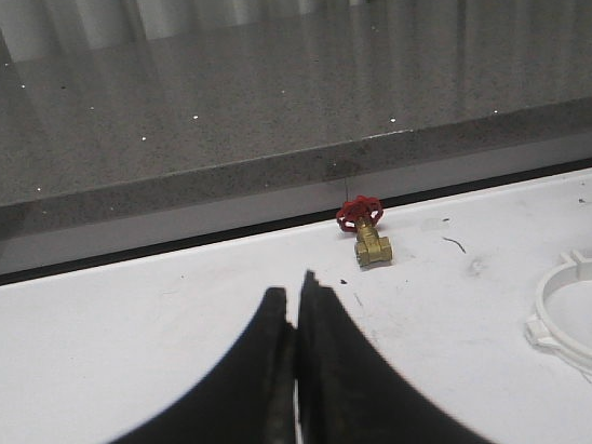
Hey, which is nearer the camera, pixel column 19, row 259 or pixel column 535, row 349?
Answer: pixel column 535, row 349
Please report the distance between the lens and pixel column 48, row 184. Give it in m. Digits only.
Answer: 0.583
Okay, pixel column 277, row 391 versus pixel column 269, row 282: which one's closer to the camera?
Answer: pixel column 277, row 391
distance camera pixel column 123, row 308
Give it in m. Digits only.
Answer: 0.537
